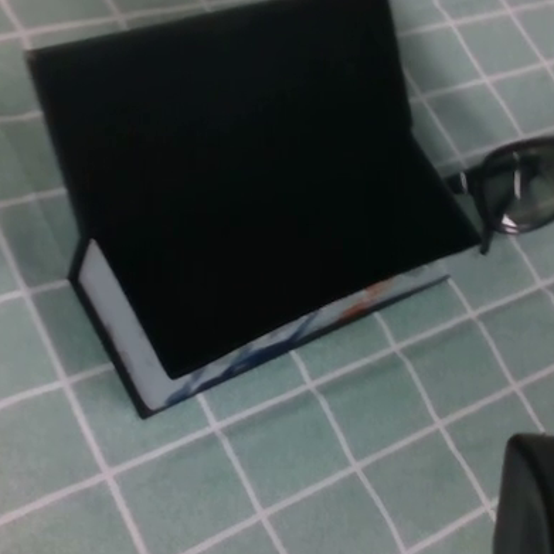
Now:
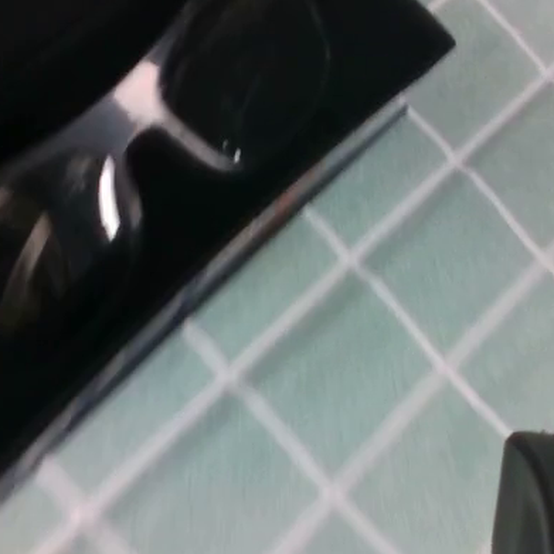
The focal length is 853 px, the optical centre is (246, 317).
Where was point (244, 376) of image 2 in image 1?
[320, 388]
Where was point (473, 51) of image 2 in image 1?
[497, 260]
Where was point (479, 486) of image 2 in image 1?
[444, 496]
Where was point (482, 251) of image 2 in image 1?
[477, 368]
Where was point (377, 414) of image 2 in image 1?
[392, 434]
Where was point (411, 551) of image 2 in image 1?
[394, 516]
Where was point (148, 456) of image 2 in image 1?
[256, 410]
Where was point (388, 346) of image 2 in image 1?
[408, 400]
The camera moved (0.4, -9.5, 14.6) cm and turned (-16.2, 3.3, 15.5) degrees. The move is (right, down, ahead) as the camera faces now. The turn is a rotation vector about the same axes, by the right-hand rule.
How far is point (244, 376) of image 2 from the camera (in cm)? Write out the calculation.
In image 1: (320, 388)
Lens distortion: small
With the camera's turn undone = (320, 388) rotated by (16.2, -3.3, -15.5) degrees = (255, 131)
Disparity in y = 131 - 376 = -245 px
Pixels from centre = 131 - 317 = -186 px
Depth = (focal length * move down - pixels from centre * move ahead) / disparity = (853 * (-9.5) - (-186) * 14.6) / (-245) = (-8103.5 - (-2715.6)) / (-245) = -5387.9 / (-245) = 22.0 cm
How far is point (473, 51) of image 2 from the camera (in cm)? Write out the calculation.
In image 1: (497, 260)
Lens distortion: small
With the camera's turn undone = (497, 260) rotated by (16.2, -3.3, -15.5) degrees = (401, -52)
Disparity in y = -52 - 51 = -103 px
Pixels from centre = -52 - 317 = -369 px
Depth = (focal length * move down - pixels from centre * move ahead) / disparity = (853 * (-9.5) - (-369) * 14.6) / (-103) = (-8103.5 - (-5387.4)) / (-103) = -2716.1 / (-103) = 26.4 cm
